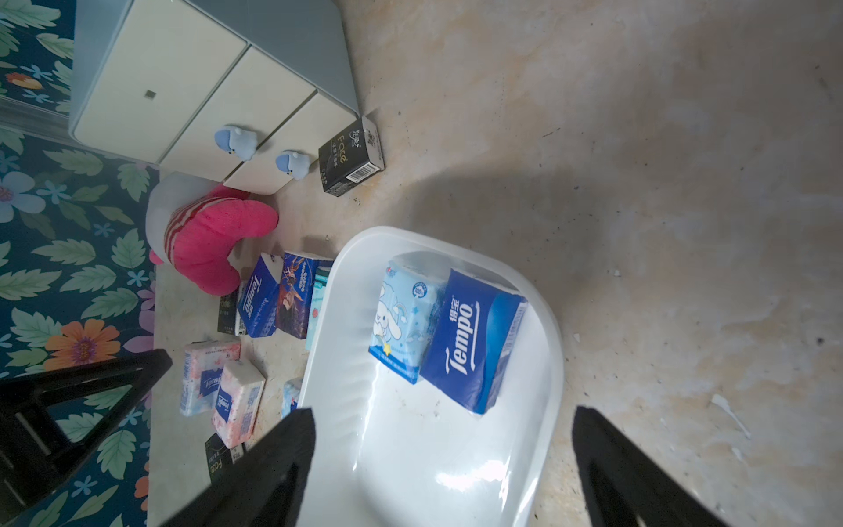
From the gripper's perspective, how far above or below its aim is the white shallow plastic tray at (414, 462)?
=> Down: 15.5 centimetres.
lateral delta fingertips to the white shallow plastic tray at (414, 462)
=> Left: 1.5 centimetres.
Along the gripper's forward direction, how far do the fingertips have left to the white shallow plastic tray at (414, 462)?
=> ~8.2 centimetres.
